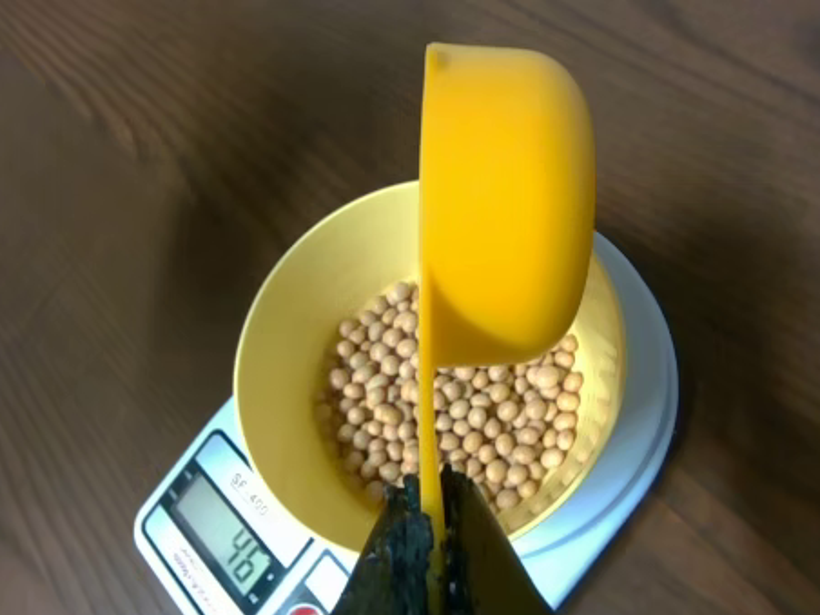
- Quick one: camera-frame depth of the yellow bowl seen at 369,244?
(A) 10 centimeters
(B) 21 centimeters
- (B)
